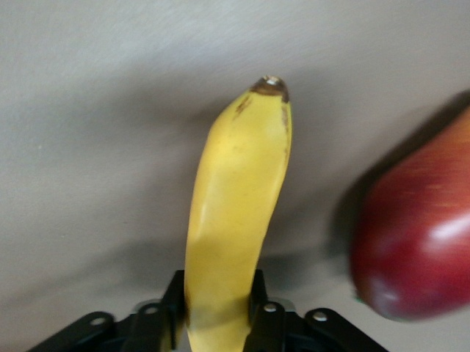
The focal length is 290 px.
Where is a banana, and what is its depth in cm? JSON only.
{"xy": [244, 161], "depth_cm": 10.3}
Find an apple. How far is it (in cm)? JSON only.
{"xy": [410, 253], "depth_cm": 11.4}
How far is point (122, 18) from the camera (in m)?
0.114
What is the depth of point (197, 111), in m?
0.131
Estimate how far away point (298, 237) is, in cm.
16.2
